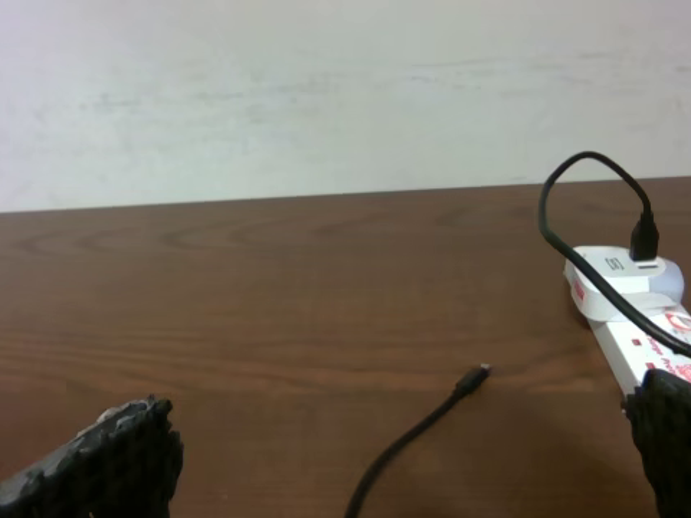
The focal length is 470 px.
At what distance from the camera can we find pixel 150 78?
23.16 inches

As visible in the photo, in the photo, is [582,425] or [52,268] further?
[52,268]

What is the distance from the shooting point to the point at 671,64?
1.599 feet

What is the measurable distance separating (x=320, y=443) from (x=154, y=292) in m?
0.259

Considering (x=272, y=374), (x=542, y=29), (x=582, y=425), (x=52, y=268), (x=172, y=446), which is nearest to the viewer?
(x=172, y=446)

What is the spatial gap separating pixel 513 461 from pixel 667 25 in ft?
1.615

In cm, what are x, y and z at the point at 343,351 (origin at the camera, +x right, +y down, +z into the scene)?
(-0.1, 7.1, 35.9)

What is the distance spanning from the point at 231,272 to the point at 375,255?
146mm

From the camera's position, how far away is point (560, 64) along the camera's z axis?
19.90 inches

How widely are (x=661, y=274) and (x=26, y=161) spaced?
76.8cm

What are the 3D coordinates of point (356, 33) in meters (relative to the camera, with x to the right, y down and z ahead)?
(0.013, -0.254, 0.523)

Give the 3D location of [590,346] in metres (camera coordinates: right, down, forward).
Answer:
(0.179, 0.064, 0.325)

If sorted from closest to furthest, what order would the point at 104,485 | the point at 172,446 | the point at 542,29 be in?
the point at 104,485 < the point at 172,446 < the point at 542,29

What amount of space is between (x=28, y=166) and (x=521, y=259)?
0.669 meters

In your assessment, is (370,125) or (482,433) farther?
(370,125)

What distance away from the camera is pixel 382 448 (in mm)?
281

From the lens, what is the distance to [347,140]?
589 mm

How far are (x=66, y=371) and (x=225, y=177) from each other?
1.081 feet

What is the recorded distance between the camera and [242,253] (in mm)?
513

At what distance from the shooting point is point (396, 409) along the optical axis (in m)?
0.304

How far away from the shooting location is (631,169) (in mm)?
552

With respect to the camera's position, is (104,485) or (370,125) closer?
(104,485)

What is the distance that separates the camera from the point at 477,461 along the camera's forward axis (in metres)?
0.264
